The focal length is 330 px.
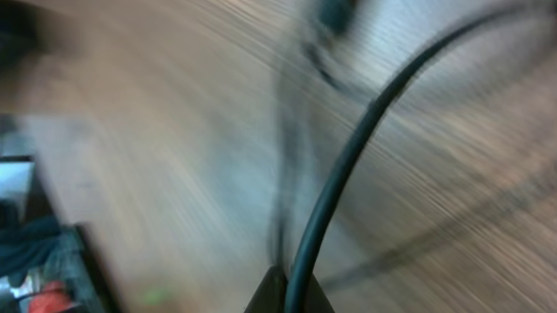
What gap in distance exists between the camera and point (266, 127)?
0.773 ft

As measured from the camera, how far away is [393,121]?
0.571ft

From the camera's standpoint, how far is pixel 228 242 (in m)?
0.265

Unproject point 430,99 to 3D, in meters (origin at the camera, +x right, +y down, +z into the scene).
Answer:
(0.076, -0.028, 0.161)

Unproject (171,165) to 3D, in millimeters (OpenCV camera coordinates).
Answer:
(-103, 9, 322)

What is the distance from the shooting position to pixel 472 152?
14.8cm

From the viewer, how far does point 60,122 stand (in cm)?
54.7

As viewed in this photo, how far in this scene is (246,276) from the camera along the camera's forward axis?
0.826ft

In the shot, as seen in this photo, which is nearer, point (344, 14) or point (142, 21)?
point (344, 14)

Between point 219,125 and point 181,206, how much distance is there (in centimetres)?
9.2

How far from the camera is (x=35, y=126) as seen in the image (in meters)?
0.645

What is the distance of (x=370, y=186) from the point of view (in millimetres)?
183

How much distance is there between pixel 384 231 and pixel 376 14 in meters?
0.120

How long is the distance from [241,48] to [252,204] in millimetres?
119

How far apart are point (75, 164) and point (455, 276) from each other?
0.525 metres

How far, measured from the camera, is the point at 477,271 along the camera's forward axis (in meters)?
0.147

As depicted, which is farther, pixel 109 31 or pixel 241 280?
pixel 109 31

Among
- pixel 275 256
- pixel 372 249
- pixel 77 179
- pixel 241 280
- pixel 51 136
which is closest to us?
pixel 372 249

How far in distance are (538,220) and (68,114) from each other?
0.590 metres

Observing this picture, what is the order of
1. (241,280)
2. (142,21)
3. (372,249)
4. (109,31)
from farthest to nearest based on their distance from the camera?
(109,31) > (142,21) > (241,280) > (372,249)

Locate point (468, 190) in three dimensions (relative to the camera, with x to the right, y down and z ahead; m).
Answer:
(0.089, 0.016, 0.149)

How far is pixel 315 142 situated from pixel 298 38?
70mm
